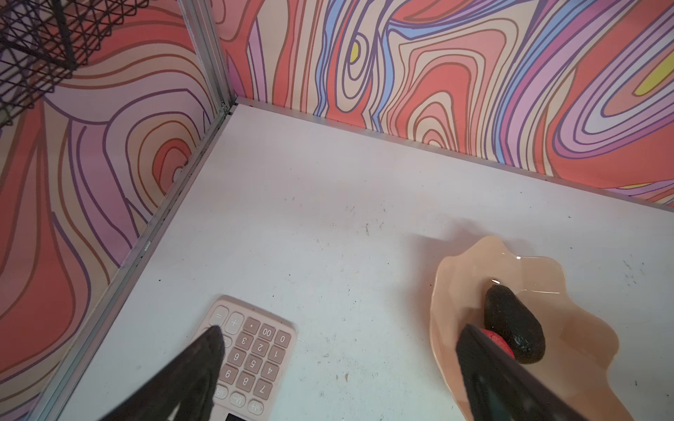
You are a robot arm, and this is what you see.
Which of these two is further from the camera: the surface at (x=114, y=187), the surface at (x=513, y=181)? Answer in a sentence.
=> The more distant is the surface at (x=513, y=181).
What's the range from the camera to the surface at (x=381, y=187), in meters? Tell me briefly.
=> Close to 0.455 meters.
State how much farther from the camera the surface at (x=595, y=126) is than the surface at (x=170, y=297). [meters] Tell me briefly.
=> About 0.134 meters.
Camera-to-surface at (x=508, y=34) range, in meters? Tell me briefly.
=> Looks like 0.370 meters.
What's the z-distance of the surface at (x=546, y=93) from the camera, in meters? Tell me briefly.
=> 0.426 meters, roughly.
